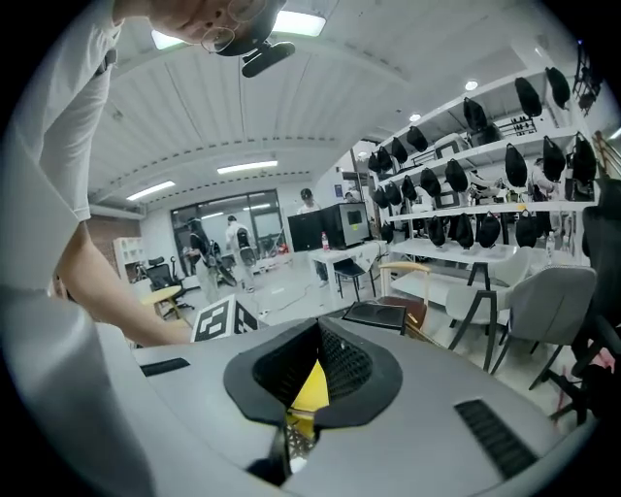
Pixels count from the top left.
(1) Please give distance of pixel (361, 120) from pixel (396, 155).
[A] 2.83 m [B] 1.61 m
Solution: [B]
(2) Please tell me the depth of pixel (396, 155) as seen from the camera.
[A] 0.83 m [B] 1.18 m
Solution: [B]
(3) Estimate how far from the lens pixel (361, 120) is.
[A] 1.39 m [B] 2.05 m
Solution: [B]
(4) Quick one: depth of pixel (237, 137)?
[A] 1.97 m [B] 3.41 m
Solution: [A]
(5) Which of pixel (189, 291) or pixel (222, 162) is the shorter distance from the camera?
[A] pixel (189, 291) [B] pixel (222, 162)
Solution: [B]
(6) Pixel (378, 192) or pixel (281, 277), farther from camera?
[A] pixel (281, 277) [B] pixel (378, 192)
Solution: [A]
(7) Distance from pixel (237, 137) to pixel (281, 277)?
[A] 0.86 m [B] 1.62 m [C] 3.05 m
Solution: [C]
